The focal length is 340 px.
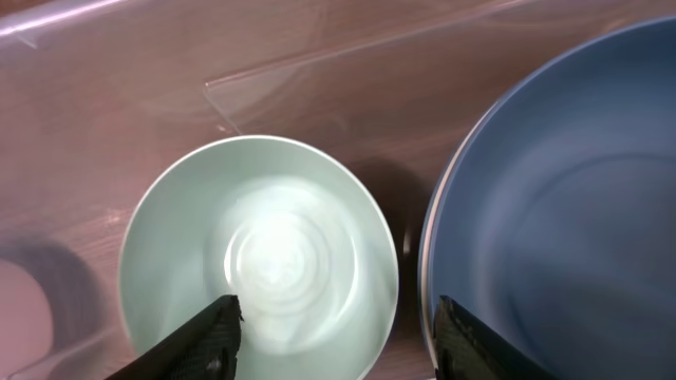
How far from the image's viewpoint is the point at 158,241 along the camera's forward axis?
16.1cm

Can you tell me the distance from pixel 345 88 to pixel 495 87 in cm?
8.9

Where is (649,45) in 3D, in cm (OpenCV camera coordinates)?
(12.2, -5.7, 13.4)

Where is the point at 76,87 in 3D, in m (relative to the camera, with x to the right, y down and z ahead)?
(-0.184, -0.073, 0.238)

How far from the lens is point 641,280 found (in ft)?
0.530

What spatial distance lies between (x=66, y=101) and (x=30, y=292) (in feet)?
0.433

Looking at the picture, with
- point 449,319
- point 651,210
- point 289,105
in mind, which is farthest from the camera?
point 289,105

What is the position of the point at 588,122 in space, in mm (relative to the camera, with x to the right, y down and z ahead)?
(117, -32, 159)

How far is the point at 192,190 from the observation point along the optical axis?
0.537ft

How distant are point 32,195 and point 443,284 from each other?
0.894ft

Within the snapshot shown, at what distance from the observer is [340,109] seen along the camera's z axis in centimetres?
21.2

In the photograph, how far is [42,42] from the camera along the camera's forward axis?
0.800 ft

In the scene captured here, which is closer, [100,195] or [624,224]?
[624,224]

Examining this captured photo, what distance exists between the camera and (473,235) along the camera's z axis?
16.0cm

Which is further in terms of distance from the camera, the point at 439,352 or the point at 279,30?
the point at 279,30

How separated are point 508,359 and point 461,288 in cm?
9.9

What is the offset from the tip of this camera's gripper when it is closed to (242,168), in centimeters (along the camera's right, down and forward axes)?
(-4.6, -4.5, 7.3)

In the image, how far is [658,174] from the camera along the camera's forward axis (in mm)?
162

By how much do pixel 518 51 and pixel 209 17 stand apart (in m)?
0.199

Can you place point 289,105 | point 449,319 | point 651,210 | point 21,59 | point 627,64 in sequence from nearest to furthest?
point 449,319
point 627,64
point 651,210
point 289,105
point 21,59

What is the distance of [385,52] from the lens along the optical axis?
0.213 m

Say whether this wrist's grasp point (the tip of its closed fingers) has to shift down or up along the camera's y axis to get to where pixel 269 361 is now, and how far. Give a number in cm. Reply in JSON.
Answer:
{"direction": "down", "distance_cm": 5.4}

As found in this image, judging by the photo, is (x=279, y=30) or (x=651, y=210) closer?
(x=651, y=210)

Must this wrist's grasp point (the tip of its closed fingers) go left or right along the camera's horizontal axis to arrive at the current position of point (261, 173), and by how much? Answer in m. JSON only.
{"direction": "left", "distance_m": 0.039}

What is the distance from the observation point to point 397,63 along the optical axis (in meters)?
0.211

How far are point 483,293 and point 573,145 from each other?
0.275ft

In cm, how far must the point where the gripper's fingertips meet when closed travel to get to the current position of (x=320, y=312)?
9.4
